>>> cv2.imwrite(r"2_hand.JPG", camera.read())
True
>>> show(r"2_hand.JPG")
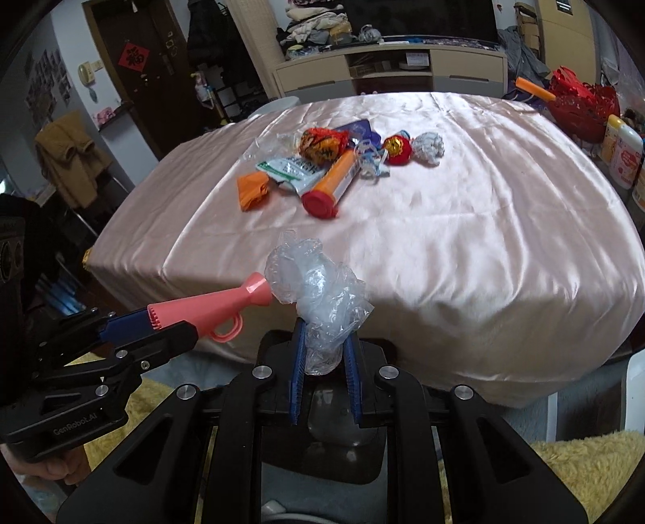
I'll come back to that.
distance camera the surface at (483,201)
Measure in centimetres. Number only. 20.1
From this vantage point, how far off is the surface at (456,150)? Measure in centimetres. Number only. 26.4
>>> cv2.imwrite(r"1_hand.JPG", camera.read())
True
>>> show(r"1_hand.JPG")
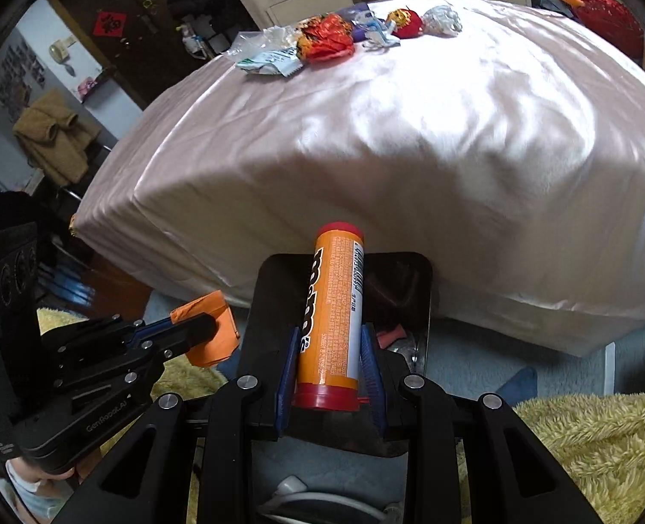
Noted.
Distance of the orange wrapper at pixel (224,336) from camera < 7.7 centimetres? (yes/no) No.
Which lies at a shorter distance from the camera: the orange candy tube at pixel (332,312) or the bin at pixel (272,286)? orange candy tube
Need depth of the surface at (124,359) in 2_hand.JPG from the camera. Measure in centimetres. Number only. 8.2
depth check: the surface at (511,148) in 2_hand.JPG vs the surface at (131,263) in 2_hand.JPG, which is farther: surface at (131,263) in 2_hand.JPG
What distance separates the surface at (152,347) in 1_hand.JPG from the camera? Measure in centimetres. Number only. 11.2
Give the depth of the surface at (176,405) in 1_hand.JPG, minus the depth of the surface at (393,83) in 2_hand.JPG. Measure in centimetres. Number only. -119.3
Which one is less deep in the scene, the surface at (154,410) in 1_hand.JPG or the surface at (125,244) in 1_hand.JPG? surface at (154,410) in 1_hand.JPG
